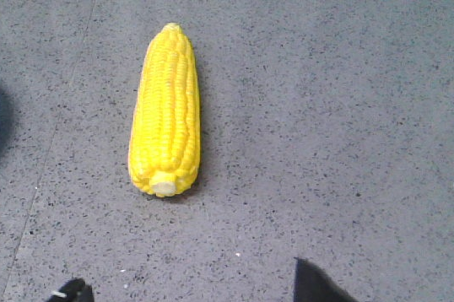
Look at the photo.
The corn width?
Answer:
About 1.9 inches.
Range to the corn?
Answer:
About 11.0 inches from the camera.
